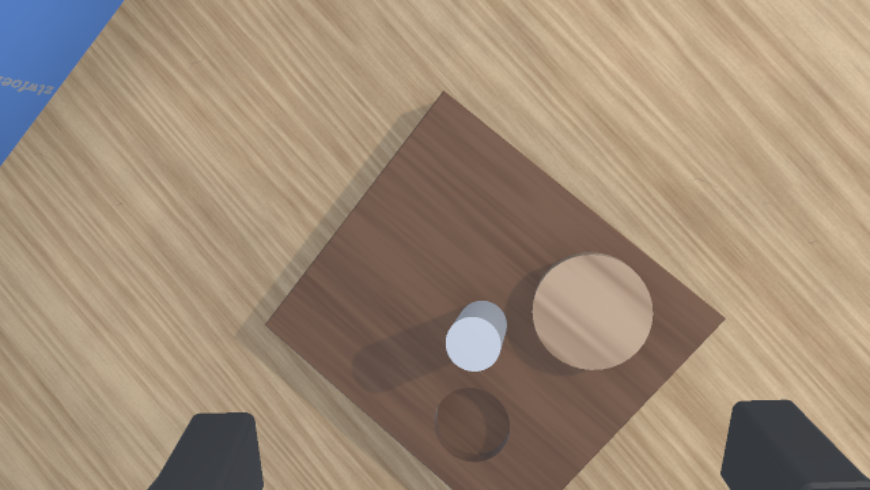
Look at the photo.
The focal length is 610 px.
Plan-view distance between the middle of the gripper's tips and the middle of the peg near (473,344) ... 0.011 m
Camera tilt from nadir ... 12°
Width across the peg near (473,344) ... 0.015 m
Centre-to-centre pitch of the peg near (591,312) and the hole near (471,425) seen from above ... 0.051 m
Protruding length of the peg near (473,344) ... 0.023 m
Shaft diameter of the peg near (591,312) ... 0.033 m
